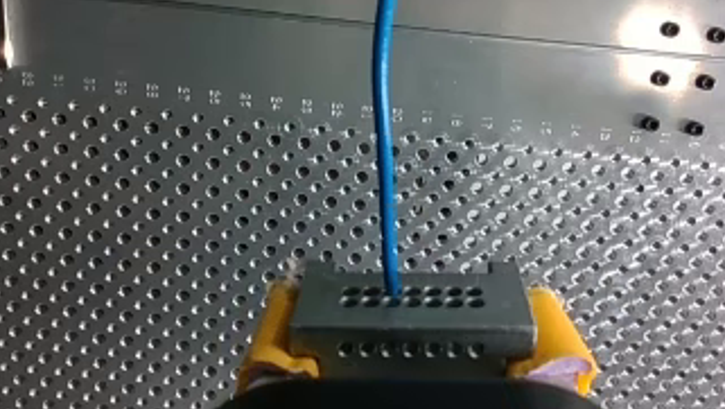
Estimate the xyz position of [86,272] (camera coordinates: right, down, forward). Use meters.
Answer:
(-0.193, 0.048, 0.494)

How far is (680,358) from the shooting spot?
1.615 ft

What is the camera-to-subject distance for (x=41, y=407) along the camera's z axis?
0.530 meters

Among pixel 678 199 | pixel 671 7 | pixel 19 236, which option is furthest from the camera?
pixel 19 236

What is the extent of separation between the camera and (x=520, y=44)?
0.430 meters

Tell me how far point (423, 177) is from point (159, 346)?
0.231m

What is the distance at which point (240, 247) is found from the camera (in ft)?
1.597

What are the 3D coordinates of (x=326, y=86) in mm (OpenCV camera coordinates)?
(-23, -77, 445)

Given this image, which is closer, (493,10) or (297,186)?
(493,10)

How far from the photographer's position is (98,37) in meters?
0.443

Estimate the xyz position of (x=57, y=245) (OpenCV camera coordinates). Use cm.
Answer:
(-21.1, 2.8, 48.8)

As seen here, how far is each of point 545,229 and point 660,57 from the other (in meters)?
0.135

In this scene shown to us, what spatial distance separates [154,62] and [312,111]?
10.4 centimetres

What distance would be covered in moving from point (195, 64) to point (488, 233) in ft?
0.740

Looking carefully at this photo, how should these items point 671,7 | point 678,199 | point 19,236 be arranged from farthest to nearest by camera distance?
point 19,236
point 678,199
point 671,7

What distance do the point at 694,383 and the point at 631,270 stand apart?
10.8cm

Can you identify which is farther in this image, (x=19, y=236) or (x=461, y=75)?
(x=19, y=236)

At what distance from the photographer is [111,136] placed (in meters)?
0.462

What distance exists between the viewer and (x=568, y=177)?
1.492ft

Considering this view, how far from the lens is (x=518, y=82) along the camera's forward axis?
43.7 cm

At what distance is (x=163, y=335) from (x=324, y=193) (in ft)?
0.530

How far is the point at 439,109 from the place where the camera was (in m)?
0.445

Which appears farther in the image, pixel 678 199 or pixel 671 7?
pixel 678 199
